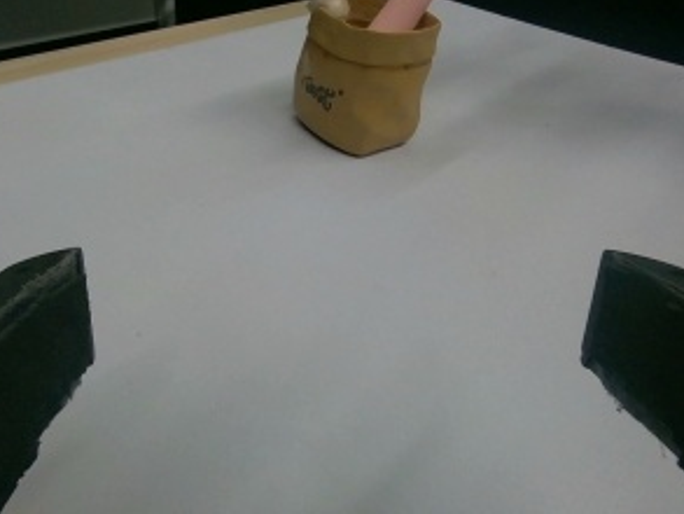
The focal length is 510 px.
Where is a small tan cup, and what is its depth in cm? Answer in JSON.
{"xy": [363, 71], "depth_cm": 28.1}
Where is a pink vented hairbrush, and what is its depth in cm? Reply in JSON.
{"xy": [407, 15], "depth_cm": 29.8}
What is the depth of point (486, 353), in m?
0.207
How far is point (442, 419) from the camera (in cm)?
18.2
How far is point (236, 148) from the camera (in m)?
0.314
